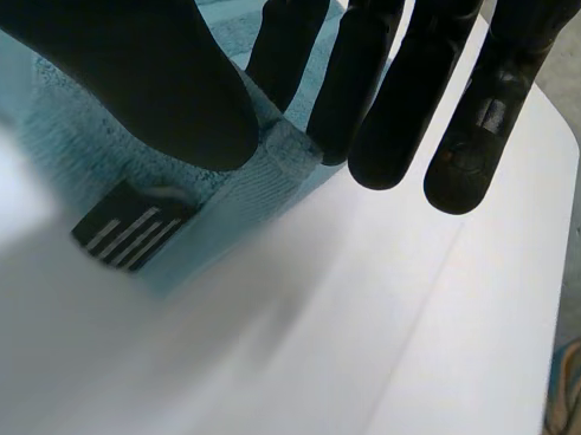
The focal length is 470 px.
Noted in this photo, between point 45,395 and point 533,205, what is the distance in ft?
1.514

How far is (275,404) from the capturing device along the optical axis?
21.1 centimetres

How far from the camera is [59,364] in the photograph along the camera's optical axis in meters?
0.165

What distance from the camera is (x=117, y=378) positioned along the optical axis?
0.175 metres

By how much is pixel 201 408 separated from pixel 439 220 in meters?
0.227

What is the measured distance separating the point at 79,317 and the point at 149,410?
0.143ft

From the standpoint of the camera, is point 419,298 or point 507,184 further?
point 507,184

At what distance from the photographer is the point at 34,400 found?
15.9cm

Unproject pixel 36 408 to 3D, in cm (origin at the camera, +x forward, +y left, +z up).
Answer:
(15.8, 8.4, -6.3)

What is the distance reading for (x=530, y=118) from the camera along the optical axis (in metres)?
0.584

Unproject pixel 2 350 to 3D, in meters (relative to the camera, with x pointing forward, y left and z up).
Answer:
(0.157, 0.094, -0.043)

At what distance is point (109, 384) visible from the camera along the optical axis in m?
0.173

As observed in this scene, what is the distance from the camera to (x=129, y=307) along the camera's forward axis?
185 millimetres

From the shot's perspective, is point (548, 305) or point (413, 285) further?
point (548, 305)

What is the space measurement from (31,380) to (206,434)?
68 mm

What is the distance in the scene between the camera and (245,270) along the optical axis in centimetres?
22.5

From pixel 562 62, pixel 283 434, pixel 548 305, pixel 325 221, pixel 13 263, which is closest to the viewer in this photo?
pixel 13 263

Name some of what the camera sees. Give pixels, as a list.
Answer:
- black label (130, 226)
